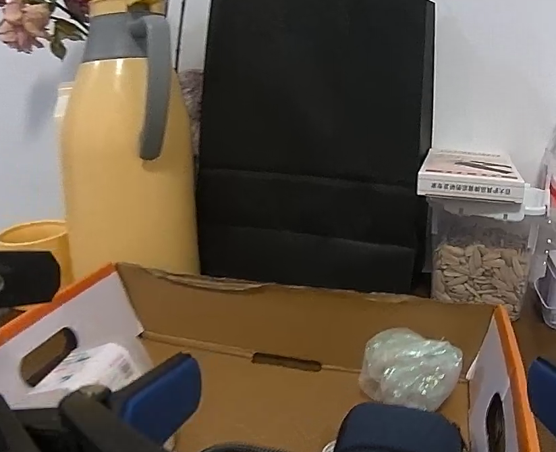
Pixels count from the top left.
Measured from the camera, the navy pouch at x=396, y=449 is 235 mm away.
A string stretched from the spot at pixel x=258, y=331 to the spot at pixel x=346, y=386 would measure 87 mm.
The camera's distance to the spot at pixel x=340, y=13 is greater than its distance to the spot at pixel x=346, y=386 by 109 mm.
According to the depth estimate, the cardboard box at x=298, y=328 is 396 mm from the camera.
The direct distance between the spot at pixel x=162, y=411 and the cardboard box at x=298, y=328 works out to 291 mm.
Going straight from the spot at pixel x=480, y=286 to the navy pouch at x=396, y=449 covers 279 mm.
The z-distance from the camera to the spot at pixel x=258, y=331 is 409 mm.
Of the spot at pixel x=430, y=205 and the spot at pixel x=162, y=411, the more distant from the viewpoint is the spot at pixel x=430, y=205.
